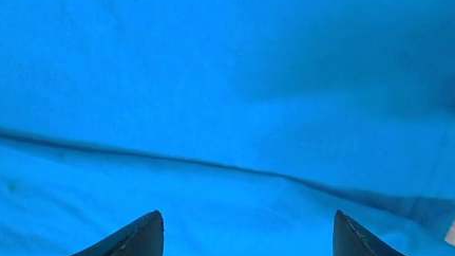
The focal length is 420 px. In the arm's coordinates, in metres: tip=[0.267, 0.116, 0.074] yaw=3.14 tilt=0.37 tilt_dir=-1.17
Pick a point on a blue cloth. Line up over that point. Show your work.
Blue cloth: pixel (246, 78)
Where the gripper would land: (271, 142)
Offset right in the image ≈ -0.012 m
Offset up in the image ≈ 0.031 m
Image right, in the arm's axes = (cos(yaw), sin(yaw)) = (cos(3.14), sin(3.14)) = (-1.000, 0.002)
Image up, in the arm's axes = (-sin(yaw), cos(yaw)) = (-0.002, -1.000)
Move = offset right × image right + offset up × image up = -0.012 × (-1.000, 0.002) + 0.031 × (-0.002, -1.000) = (0.012, -0.031) m
Target = tip + move = (0.267, 0.116) + (0.012, -0.031) = (0.279, 0.085) m
Length of the move = √(0.012² + (-0.031)²) = 0.033 m
Lined up before the move (within 0.02 m)? 0.033 ≥ 0.02, so no
